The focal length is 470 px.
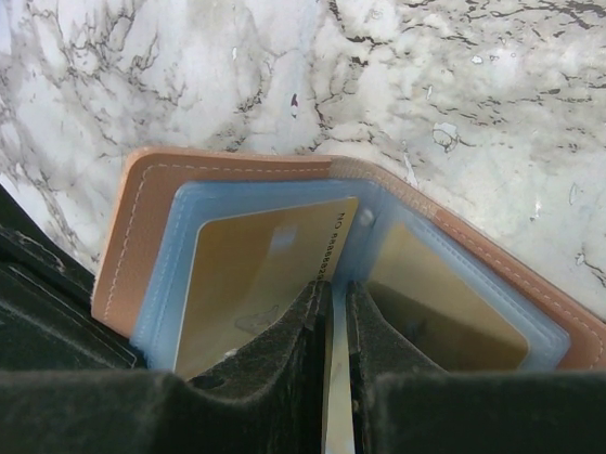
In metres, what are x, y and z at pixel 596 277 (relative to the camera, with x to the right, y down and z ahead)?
(0.070, 0.012, 0.105)

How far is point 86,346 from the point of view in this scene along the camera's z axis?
0.12 meters

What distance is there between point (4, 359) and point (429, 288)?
114 millimetres

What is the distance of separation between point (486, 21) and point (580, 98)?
32mm

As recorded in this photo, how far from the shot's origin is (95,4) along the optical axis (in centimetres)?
26.6

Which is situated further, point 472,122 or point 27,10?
point 27,10

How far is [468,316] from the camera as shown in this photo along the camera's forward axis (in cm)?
11.9

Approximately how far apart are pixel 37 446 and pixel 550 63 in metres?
0.12

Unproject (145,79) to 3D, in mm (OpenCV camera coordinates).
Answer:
(-76, -72, 239)

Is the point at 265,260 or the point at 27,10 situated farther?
the point at 27,10

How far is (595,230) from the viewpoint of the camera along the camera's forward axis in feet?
0.34

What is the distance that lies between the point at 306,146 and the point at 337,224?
4.1 cm

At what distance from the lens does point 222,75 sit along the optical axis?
7.75 inches

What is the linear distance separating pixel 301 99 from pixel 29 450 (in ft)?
0.49

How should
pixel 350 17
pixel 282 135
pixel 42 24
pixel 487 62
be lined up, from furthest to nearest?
pixel 42 24 → pixel 282 135 → pixel 350 17 → pixel 487 62

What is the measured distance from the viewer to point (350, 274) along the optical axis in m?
0.15

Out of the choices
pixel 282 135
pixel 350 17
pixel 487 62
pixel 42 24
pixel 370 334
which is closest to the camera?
pixel 370 334

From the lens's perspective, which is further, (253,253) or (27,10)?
(27,10)

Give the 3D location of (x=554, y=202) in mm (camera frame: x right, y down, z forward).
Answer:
(62, -6, 110)

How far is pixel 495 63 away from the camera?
0.12 m

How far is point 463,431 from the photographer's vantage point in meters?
0.03

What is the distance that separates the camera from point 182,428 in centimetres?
4.0
